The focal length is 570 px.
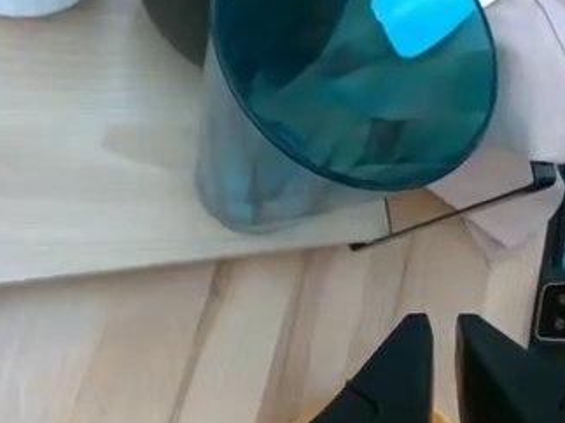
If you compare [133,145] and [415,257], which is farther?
[415,257]

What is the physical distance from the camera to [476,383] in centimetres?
8.0

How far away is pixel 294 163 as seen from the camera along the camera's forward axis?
156mm

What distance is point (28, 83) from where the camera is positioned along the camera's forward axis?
0.978 feet

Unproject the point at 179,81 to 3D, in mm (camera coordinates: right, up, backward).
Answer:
(-52, 68, -317)

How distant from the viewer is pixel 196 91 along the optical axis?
31.9 cm

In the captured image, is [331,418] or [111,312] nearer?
[331,418]

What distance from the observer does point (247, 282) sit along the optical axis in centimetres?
34.8

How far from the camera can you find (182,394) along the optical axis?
32.6cm

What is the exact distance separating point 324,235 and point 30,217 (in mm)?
142

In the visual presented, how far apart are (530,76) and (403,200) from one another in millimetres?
183

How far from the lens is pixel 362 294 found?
36.6 cm

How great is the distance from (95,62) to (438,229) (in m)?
0.234

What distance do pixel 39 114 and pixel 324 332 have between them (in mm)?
193

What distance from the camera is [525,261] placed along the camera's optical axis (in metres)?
0.405

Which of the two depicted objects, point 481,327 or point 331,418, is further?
point 481,327

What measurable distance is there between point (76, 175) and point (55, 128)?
0.080ft

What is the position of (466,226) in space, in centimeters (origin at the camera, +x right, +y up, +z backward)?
(13.3, -1.0, -39.6)

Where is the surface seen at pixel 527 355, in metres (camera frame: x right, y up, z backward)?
(0.036, -0.021, -0.078)

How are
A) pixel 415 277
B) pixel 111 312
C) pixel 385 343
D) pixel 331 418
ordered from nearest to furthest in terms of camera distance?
pixel 331 418 → pixel 385 343 → pixel 111 312 → pixel 415 277

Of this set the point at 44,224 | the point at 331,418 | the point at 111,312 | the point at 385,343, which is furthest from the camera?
the point at 111,312

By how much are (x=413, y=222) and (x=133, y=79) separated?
0.636ft

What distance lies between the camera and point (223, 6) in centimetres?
16.9
